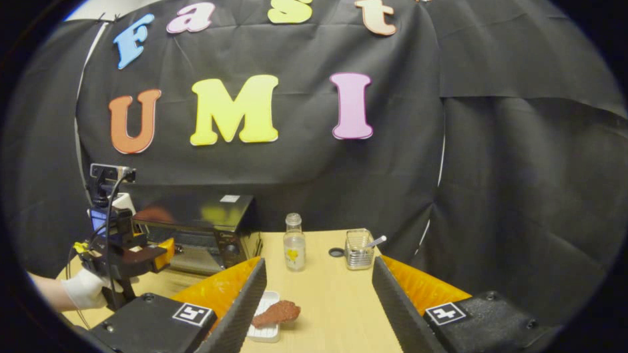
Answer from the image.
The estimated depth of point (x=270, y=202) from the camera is 844 mm.
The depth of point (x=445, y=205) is 821 mm.
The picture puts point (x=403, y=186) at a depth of 878 mm.
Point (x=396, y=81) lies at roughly 781 mm from the camera.
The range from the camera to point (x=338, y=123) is 796 mm.
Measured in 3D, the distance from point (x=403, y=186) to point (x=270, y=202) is 575 mm.
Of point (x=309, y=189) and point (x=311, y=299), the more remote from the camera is point (x=309, y=189).
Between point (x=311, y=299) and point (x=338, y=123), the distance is 680 mm.
